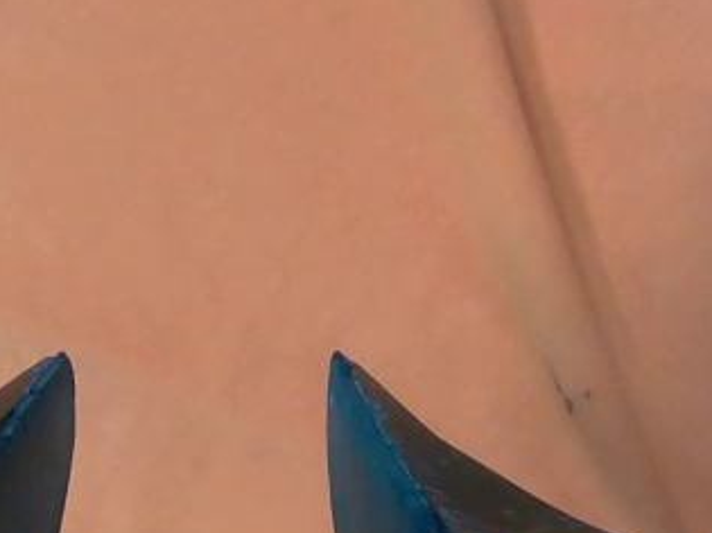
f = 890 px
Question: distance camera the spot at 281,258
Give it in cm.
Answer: 25.0 centimeters.

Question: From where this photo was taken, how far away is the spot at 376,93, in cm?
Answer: 23.3 centimeters.

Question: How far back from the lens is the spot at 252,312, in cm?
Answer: 25.6 centimeters.

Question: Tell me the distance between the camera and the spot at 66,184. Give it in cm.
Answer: 26.4 centimeters.

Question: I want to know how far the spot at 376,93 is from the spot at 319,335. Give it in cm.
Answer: 6.9 centimeters.

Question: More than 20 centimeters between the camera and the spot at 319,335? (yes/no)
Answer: Yes.

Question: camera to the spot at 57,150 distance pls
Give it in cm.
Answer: 26.2 centimeters.

